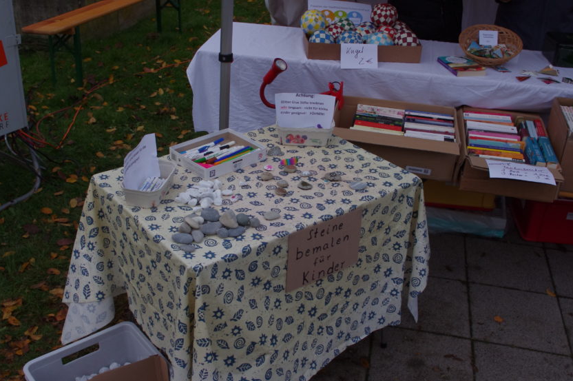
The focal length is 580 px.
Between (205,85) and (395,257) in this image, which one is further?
(205,85)

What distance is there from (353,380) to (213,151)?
1149 mm

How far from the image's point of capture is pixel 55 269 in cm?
307

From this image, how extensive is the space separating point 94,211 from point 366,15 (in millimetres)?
2166

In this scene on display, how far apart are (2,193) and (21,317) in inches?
45.0

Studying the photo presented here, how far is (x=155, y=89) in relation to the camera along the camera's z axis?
5.21m

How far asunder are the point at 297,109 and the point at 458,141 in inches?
33.5

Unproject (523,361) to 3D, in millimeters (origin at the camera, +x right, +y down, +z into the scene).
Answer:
(1068, 769, 2650)

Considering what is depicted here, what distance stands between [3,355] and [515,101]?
2821 mm

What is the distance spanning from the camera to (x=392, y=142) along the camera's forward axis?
2.71 meters

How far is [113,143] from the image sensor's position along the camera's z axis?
426 centimetres

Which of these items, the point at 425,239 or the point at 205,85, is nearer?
the point at 425,239

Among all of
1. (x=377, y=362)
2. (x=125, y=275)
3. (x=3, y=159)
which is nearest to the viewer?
(x=125, y=275)

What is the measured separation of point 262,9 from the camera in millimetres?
7805

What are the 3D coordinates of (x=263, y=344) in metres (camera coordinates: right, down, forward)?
(-0.08, 0.53, 1.99)

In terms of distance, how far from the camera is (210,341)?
5.80ft

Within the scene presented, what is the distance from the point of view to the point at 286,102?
241 cm

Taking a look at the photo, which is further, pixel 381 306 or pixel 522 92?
pixel 522 92

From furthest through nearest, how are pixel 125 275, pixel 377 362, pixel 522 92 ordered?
1. pixel 522 92
2. pixel 377 362
3. pixel 125 275

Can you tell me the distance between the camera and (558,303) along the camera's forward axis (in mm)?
3018

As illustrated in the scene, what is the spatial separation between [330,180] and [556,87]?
5.18 ft

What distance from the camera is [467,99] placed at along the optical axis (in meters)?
3.15

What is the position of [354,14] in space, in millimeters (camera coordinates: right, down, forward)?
(410, -1068, 3511)
